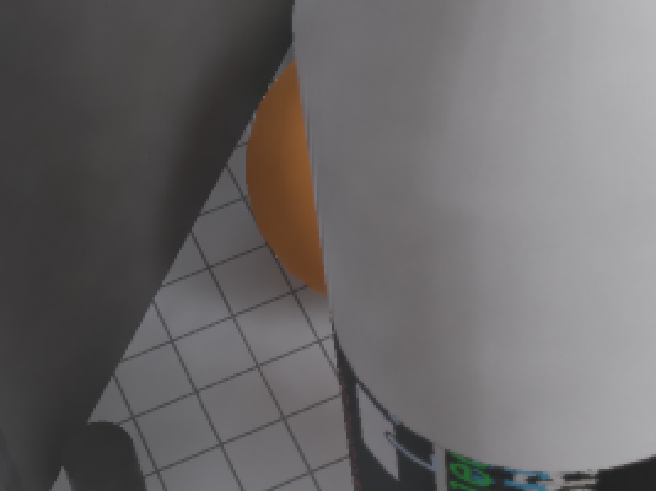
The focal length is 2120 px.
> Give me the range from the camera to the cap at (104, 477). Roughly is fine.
approximately 543 mm
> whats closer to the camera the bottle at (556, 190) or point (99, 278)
the bottle at (556, 190)
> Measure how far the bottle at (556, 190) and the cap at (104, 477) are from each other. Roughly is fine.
approximately 248 mm
